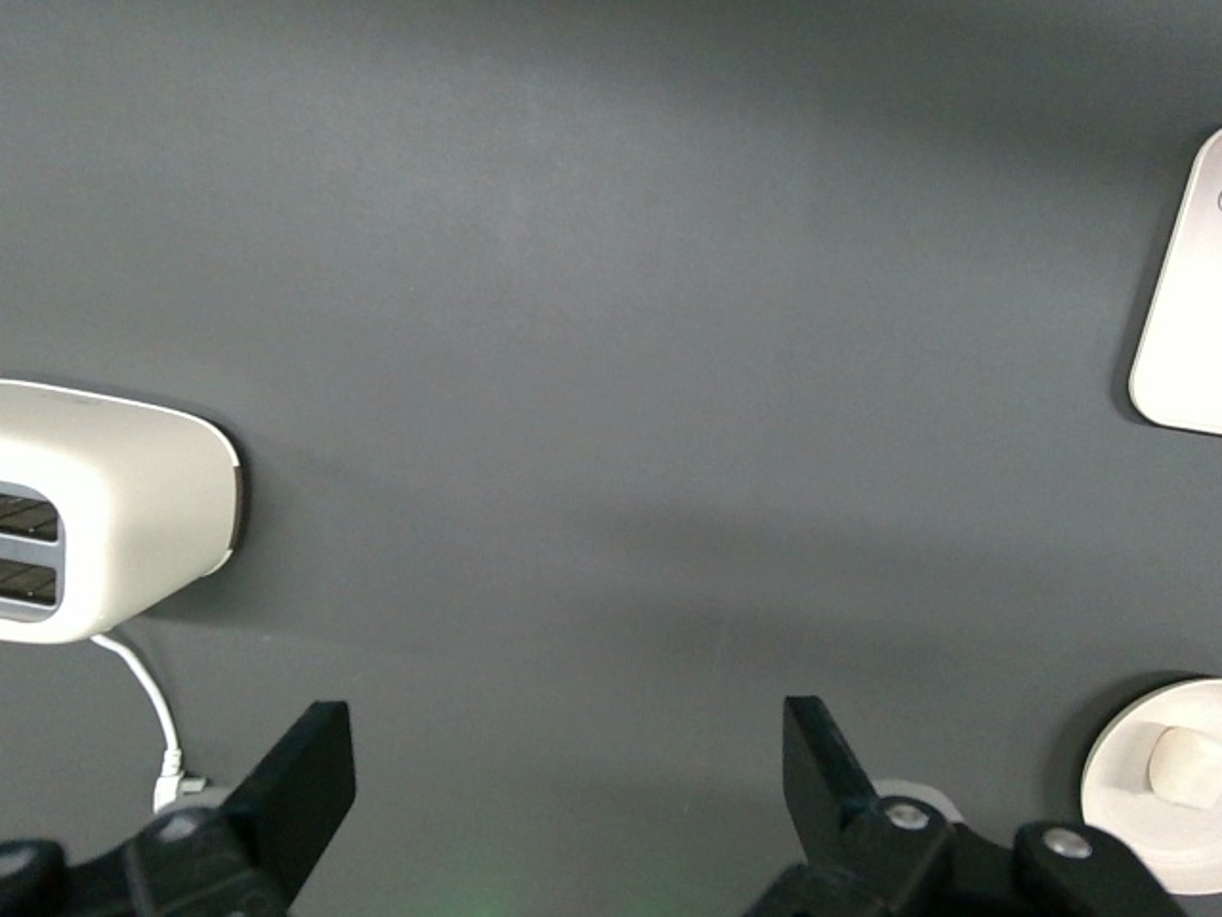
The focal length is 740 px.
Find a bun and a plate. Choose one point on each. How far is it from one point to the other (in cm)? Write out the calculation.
Bun: at (1182, 763), depth ≈ 60.4 cm
Plate: at (1117, 776), depth ≈ 62.2 cm
Gap across the image ≈ 4.5 cm
Depth gap = 62.2 - 60.4 = 1.8 cm
Total distance = √(gap across the image² + depth gap²) = √(4.5² + 1.8²) = 4.8 cm
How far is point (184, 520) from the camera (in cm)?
51.2
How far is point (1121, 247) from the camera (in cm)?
54.2
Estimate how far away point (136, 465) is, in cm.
47.5
